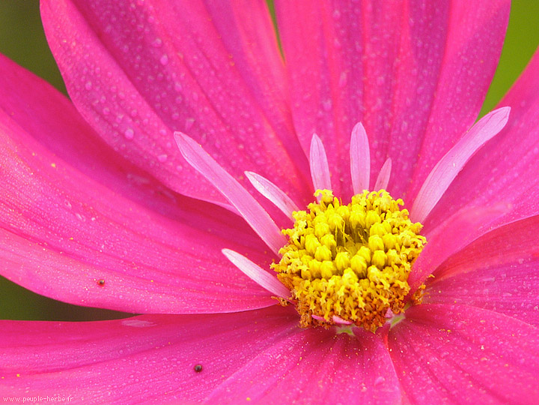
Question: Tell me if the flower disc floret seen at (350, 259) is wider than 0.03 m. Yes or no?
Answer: no

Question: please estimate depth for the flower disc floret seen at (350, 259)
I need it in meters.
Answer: approx. 0.094 m

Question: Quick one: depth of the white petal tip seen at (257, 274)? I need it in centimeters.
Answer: approx. 9.1 cm

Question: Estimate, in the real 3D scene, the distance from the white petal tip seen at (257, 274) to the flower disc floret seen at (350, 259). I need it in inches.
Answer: approx. 0.3 in

